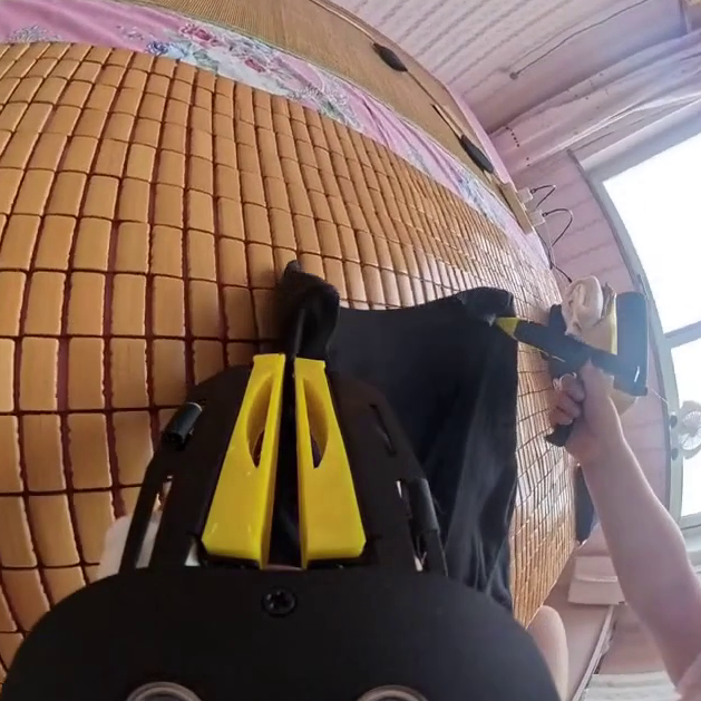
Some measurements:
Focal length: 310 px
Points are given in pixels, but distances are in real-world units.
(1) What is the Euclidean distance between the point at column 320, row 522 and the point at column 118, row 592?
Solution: ~45 mm.
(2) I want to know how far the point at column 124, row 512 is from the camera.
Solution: ~105 mm.
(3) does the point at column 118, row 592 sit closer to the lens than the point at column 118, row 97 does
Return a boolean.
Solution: True
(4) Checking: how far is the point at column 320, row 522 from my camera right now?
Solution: ~64 mm.
